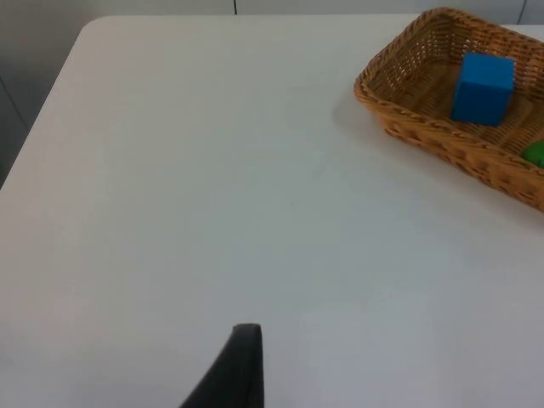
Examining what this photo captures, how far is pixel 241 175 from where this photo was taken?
1.791ft

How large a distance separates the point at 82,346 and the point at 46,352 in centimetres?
2.8

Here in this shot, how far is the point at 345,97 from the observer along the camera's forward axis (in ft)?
2.04

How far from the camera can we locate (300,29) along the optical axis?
72.1 cm

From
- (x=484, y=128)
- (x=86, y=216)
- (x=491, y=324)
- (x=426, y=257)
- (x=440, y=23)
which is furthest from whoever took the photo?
(x=440, y=23)

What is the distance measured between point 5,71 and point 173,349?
63.5 centimetres

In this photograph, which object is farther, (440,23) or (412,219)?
(440,23)

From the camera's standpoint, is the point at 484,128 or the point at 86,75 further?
the point at 86,75

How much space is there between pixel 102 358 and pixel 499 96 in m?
0.44

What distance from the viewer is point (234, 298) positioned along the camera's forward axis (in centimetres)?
45.1

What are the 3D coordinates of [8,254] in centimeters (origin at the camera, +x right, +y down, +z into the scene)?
(-24.8, 3.8, 48.8)

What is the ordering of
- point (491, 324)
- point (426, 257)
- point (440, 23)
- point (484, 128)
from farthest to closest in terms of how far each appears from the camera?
point (440, 23) > point (484, 128) > point (426, 257) > point (491, 324)

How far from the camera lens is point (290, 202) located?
1.703 ft

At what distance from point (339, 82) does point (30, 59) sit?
49.7cm

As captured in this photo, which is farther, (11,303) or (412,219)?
(412,219)

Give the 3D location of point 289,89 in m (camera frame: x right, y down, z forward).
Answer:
(0.017, -0.151, 0.636)

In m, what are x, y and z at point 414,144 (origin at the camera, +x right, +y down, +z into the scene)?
(0.147, -0.072, 0.553)

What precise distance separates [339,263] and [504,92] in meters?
0.24

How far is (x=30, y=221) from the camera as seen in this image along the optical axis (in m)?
0.51

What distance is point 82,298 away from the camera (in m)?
0.46

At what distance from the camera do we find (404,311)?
43.9 centimetres

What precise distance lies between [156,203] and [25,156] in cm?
16.8

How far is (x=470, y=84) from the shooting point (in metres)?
0.52
